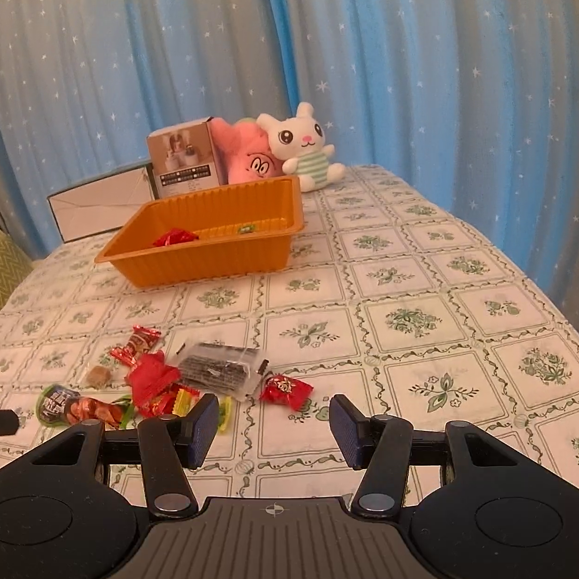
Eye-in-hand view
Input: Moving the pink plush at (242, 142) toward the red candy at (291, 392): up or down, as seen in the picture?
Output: Down.
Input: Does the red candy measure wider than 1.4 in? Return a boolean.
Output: False
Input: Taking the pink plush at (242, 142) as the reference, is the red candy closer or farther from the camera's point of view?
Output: Closer.
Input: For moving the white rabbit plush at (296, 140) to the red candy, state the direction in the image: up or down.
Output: Down.
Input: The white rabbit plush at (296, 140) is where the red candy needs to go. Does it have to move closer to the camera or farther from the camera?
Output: Farther.
